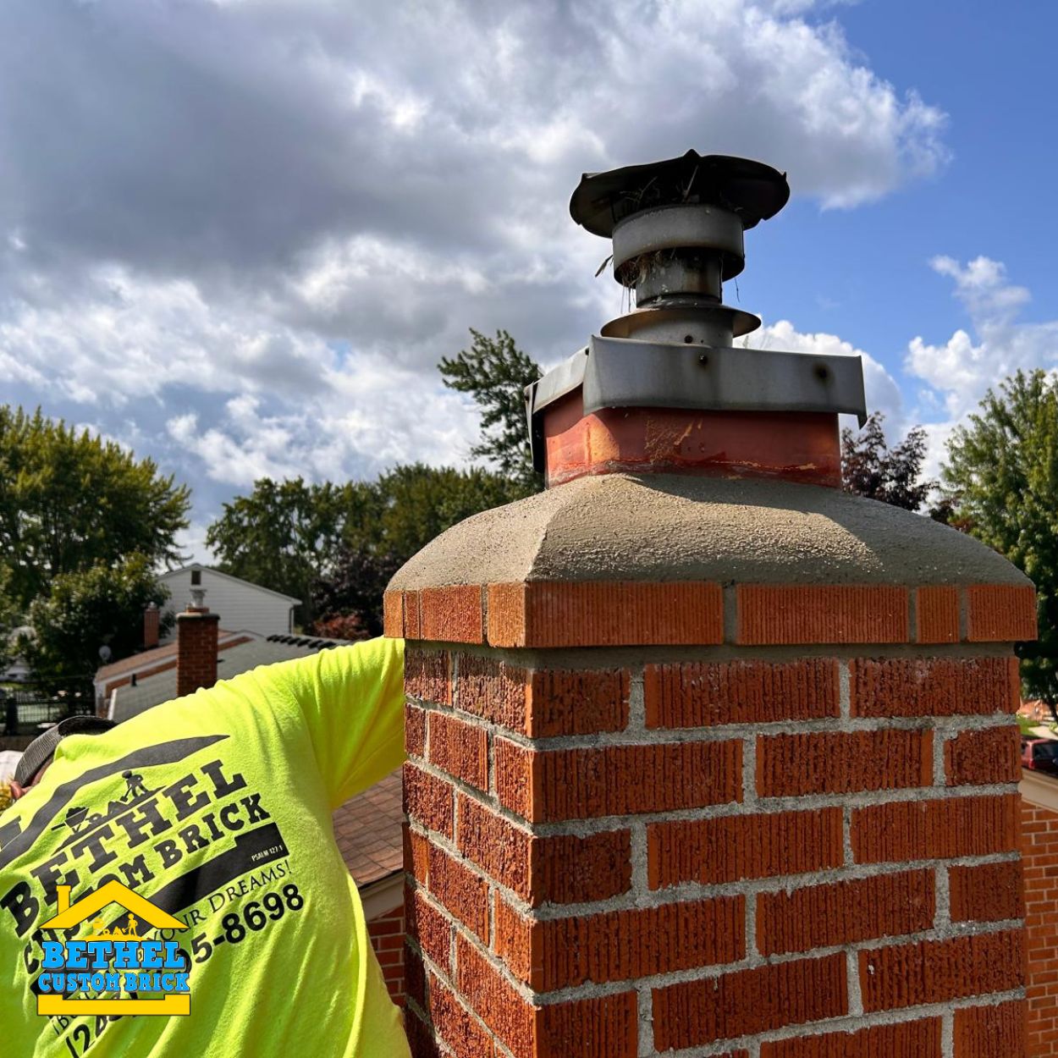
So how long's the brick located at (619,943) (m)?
0.22m

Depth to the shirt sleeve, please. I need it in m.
1.70m

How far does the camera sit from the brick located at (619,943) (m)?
1.23m

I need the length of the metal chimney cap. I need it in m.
0.24m

